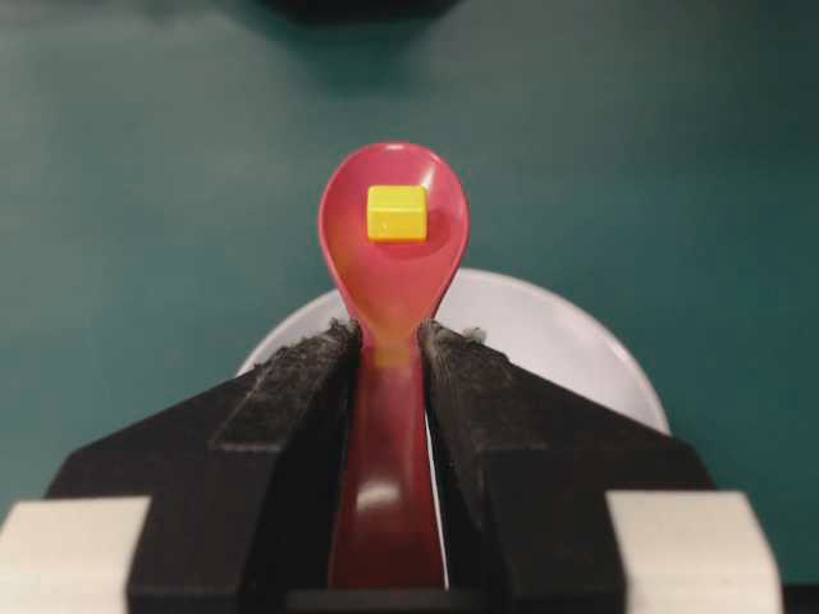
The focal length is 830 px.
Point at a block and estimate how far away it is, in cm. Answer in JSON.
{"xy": [397, 207], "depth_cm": 19.3}
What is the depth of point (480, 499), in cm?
9.1
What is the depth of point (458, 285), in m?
0.331
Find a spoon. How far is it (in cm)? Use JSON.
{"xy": [390, 284], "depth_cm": 18.1}
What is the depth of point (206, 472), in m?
0.084
